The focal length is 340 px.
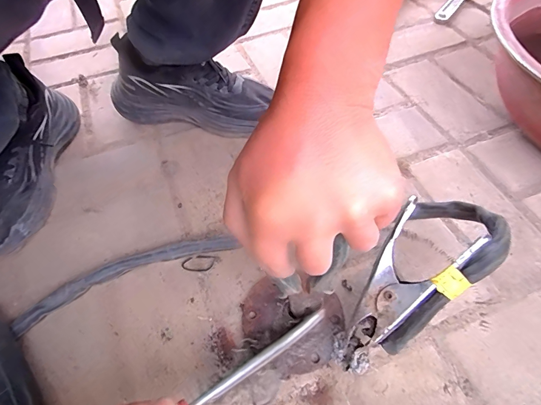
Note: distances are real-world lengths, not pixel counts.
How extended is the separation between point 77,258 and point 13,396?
5.96 inches

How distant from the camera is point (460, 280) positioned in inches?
10.86

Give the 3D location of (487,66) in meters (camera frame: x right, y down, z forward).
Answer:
(0.370, -0.232, 0.582)

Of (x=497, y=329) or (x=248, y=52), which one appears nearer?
(x=497, y=329)

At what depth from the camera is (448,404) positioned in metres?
0.31

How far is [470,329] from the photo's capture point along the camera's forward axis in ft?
1.13

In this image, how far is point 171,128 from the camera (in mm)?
536

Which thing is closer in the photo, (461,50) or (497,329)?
(497,329)

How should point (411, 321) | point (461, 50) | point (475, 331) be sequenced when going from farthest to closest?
point (461, 50) > point (475, 331) > point (411, 321)

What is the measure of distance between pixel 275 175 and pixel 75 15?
833mm

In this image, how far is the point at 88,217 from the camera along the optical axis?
0.43m

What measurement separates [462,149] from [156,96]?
1.473 feet

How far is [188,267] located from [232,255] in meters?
0.05

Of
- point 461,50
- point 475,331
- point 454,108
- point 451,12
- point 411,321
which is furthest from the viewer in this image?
point 451,12

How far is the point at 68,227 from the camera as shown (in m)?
0.43

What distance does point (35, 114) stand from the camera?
1.356ft

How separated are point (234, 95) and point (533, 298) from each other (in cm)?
43.1

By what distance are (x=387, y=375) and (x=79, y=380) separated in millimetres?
298

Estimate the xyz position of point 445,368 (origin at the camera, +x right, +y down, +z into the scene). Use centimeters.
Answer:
(16.6, 15.8, 32.5)

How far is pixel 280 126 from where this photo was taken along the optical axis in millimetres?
184

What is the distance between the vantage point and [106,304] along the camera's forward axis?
36.9 cm

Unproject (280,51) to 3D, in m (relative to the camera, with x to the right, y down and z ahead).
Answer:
(0.019, -0.290, 0.643)

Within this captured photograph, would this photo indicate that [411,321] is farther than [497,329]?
No
